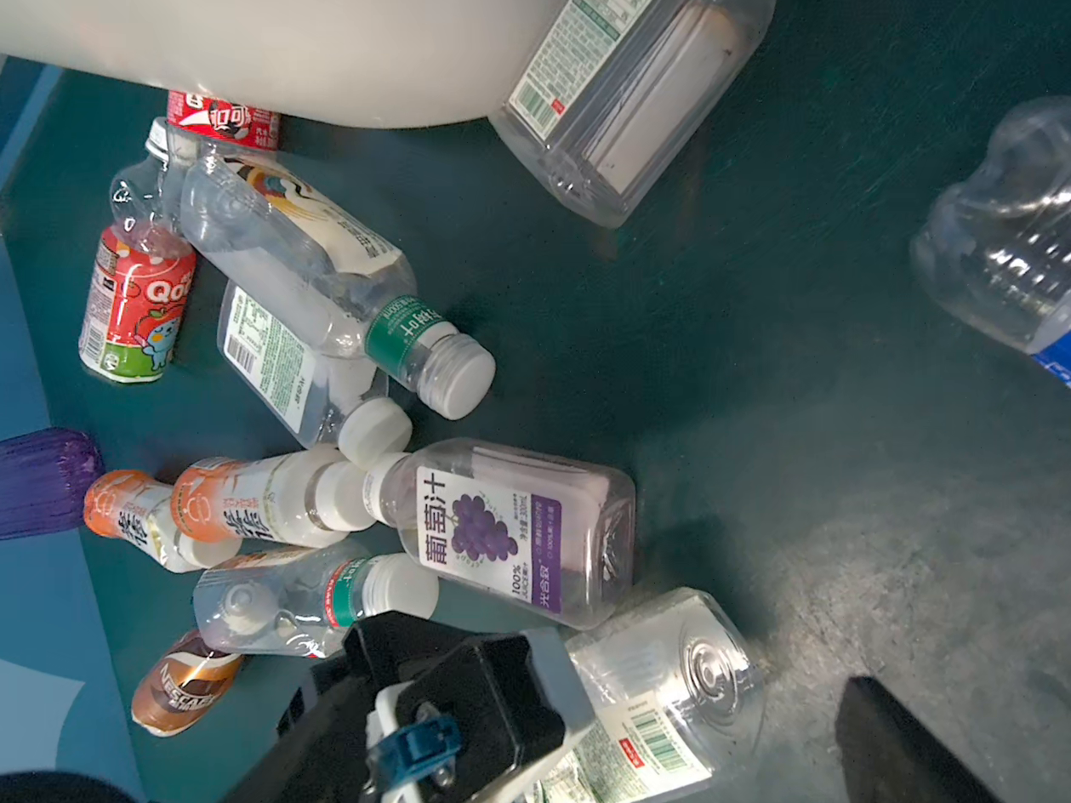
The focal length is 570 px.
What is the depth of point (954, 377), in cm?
20.6
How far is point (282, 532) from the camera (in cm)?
35.2
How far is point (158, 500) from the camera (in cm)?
46.3
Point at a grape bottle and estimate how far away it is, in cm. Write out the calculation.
Pixel: (517, 521)
Edges: (485, 590), (513, 449)
Apparent span = √((513 − 485)² + (590 − 449)²) = 144 px
Real span ≈ 6.8 cm
Depth = focal length × real span / apparent span = 570 × 6.8 / 144 = 26.9 cm
